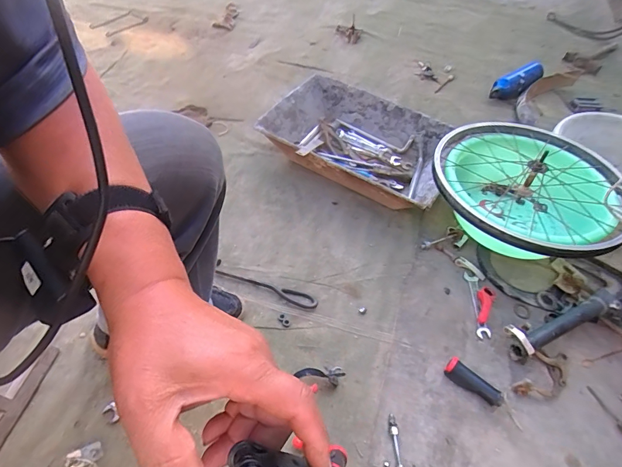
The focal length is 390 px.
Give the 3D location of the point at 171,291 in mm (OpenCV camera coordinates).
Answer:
(-89, 37, 246)

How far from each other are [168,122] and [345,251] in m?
0.563

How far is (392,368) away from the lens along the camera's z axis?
72.5 centimetres

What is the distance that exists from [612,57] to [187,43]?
1.451 metres

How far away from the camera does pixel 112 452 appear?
2.004ft

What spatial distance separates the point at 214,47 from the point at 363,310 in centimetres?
113.2

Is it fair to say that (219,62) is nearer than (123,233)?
No

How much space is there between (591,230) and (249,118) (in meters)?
0.902

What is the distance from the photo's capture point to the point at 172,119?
1.319 ft

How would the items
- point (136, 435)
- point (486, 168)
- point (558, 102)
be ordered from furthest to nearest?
1. point (558, 102)
2. point (486, 168)
3. point (136, 435)

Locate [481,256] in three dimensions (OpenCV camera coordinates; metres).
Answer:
(0.380, 0.052, 0.863)

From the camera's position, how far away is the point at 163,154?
38.3 cm

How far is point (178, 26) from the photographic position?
153.3cm

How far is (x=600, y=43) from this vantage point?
51.35 inches

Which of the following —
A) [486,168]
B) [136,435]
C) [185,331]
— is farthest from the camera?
[486,168]

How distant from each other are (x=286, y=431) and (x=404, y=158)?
93.1cm

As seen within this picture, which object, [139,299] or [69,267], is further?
[69,267]

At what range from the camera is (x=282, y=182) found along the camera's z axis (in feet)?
3.289

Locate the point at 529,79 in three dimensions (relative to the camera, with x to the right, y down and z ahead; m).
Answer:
(0.651, -0.458, 1.151)

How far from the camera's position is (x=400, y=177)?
39.53 inches

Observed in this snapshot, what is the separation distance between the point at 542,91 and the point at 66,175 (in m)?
1.342

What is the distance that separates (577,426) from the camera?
658 mm
